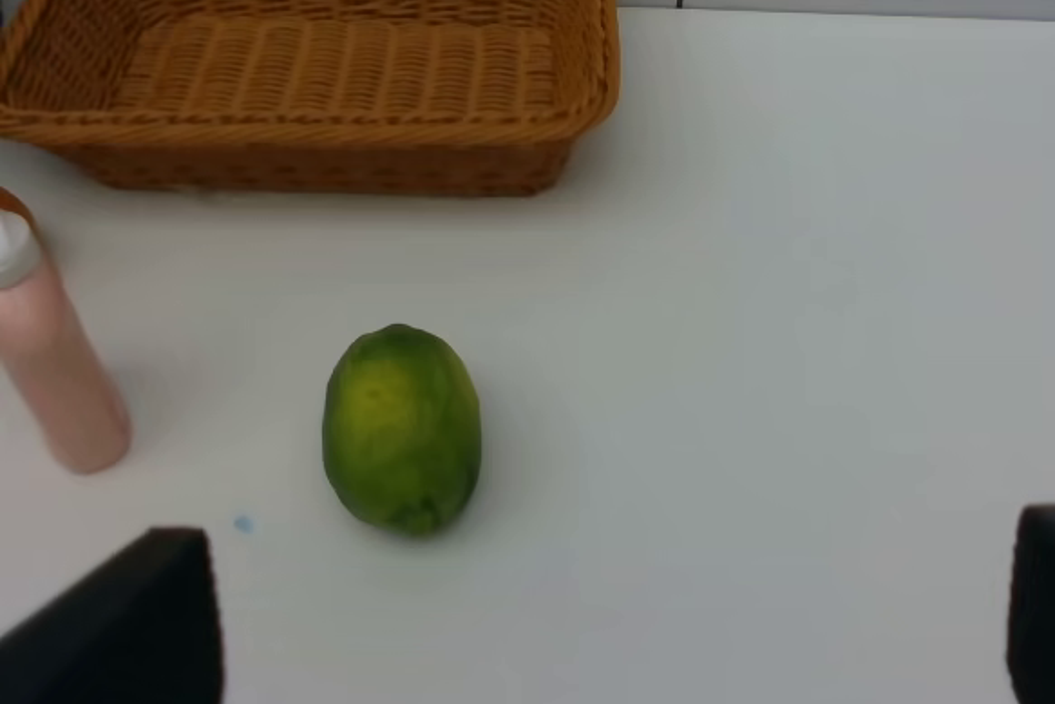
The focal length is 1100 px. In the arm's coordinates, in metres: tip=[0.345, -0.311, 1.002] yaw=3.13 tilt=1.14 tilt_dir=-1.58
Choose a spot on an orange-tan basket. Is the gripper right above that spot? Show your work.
Orange-tan basket: pixel (310, 152)
Going straight down, the gripper lands: below the image
Error right in the image ≈ -0.118 m
Error up in the image ≈ 0.338 m
Image right, in the arm's axes = (cos(yaw), sin(yaw)) = (cos(3.13), sin(3.13)) = (-1.000, 0.012)
Image up, in the arm's axes = (-sin(yaw), cos(yaw)) = (-0.012, -1.000)
Move = error right * image right + error up * image up = -0.118 * (-1.000, 0.012) + 0.338 * (-0.012, -1.000) = (0.114, -0.339) m
New position = tip + move = (0.345, -0.311) + (0.114, -0.339) = (0.459, -0.650) m
Distance to move = sqrt(0.114^2 + (-0.339)^2) = 0.358 m
Lined up (within 0.02 m)? 0.358 >= 0.02, so no
